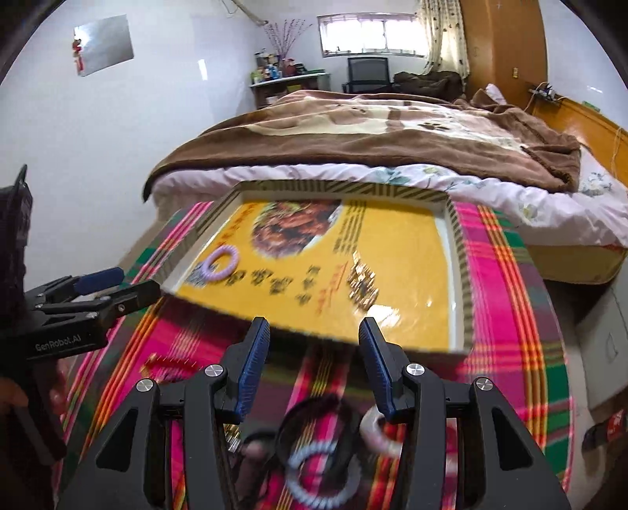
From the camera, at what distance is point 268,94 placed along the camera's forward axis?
6.818ft

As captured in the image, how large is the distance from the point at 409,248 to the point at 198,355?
252 millimetres

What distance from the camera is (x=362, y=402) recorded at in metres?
0.16

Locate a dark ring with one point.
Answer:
[314,426]

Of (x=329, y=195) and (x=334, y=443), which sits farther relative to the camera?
(x=329, y=195)

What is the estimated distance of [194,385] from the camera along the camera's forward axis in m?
0.07

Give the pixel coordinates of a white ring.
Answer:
(375, 434)

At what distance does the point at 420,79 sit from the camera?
1575mm

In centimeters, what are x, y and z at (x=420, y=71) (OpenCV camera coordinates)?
(109.6, -193.1, 167.3)

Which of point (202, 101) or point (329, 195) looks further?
point (202, 101)

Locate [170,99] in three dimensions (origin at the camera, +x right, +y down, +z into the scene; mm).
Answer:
(-964, -1118, 1143)

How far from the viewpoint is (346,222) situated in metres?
0.31

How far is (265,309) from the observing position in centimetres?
22.9

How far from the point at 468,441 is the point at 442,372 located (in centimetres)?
12.9

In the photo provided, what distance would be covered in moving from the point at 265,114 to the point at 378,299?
100.5cm

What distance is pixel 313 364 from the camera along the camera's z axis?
0.19 metres

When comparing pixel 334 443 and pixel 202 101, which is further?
pixel 202 101

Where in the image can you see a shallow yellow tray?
(457, 243)

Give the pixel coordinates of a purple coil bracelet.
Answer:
(220,264)

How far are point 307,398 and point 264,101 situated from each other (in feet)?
8.79

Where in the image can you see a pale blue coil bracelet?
[324,475]

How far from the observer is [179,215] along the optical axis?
0.41 meters
